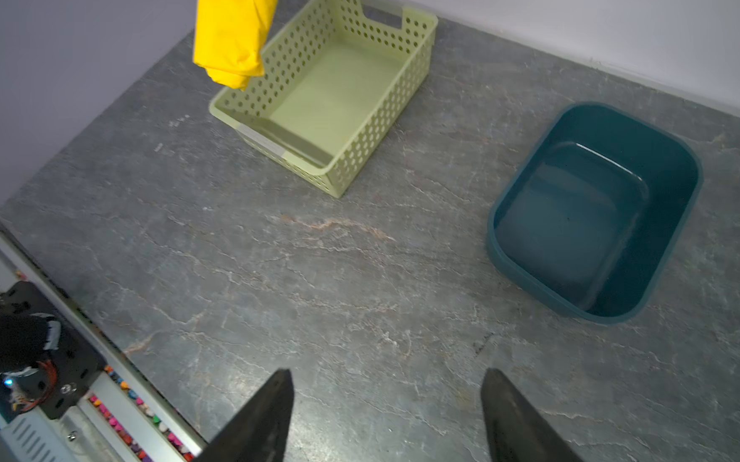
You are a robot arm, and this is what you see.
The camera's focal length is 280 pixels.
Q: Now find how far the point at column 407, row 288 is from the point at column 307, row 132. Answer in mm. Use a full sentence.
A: The direct distance between the point at column 307, row 132 and the point at column 407, row 288 works out to 284 mm.
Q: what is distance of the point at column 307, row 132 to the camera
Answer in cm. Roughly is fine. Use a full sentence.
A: The distance from the camera to the point at column 307, row 132 is 46 cm.
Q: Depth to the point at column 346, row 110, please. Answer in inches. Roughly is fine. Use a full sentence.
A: From the viewpoint of this photo, the point at column 346, row 110 is 18 in away.
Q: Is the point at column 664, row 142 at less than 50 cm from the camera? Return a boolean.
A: True
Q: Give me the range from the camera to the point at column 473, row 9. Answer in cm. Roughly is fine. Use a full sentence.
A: The range from the camera to the point at column 473, row 9 is 50 cm.
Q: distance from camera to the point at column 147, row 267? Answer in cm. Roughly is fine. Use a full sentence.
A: Relative to the camera, the point at column 147, row 267 sits at a depth of 42 cm.
